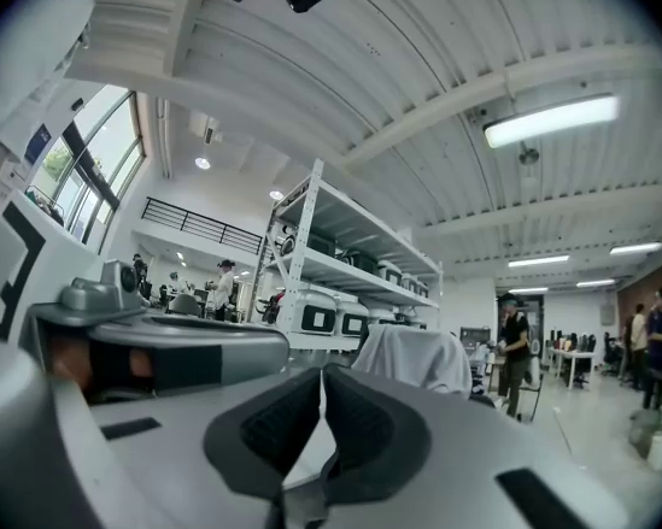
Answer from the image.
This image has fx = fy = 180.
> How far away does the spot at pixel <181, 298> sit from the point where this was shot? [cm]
203.6 centimeters.
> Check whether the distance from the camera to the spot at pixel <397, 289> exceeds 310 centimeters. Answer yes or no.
No.
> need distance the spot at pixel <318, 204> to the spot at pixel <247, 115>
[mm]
1103 millimeters.
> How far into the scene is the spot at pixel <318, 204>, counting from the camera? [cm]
116.6 centimeters.
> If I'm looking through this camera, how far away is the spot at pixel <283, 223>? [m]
1.416 meters.
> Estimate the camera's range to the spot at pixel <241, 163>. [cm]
494.9 centimeters.
